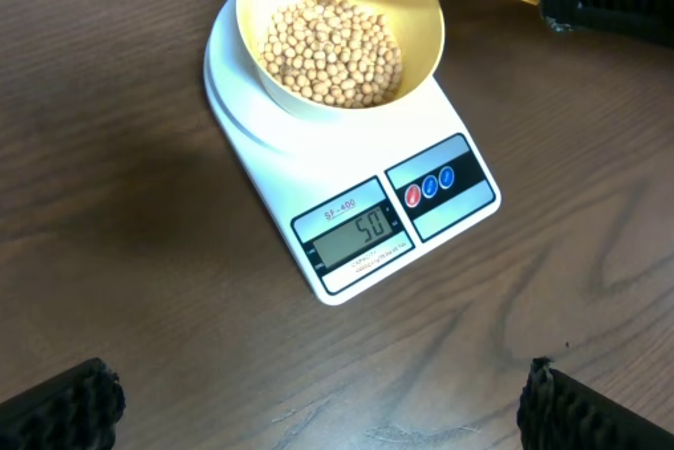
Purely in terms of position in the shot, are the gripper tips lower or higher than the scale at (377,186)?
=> Lower
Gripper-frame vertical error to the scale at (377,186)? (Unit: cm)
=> 2.3 down
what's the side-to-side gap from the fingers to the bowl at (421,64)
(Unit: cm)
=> 5.8 right
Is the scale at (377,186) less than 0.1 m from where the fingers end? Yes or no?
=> No
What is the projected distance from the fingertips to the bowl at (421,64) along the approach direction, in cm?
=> 21.0
